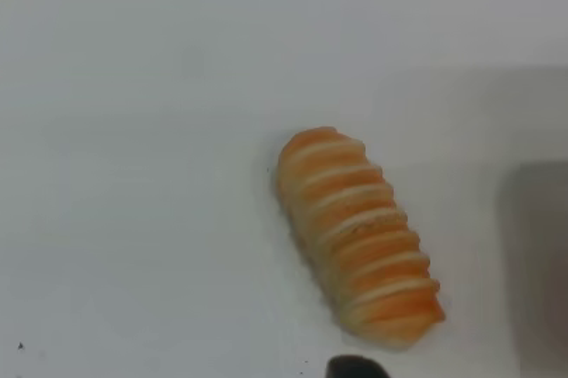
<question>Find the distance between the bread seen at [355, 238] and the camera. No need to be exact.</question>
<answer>About 50 cm from the camera.</answer>
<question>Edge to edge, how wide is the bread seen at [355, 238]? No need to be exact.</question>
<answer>About 6 cm, judging by the image.</answer>
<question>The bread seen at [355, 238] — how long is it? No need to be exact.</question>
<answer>It's about 15 cm long.</answer>
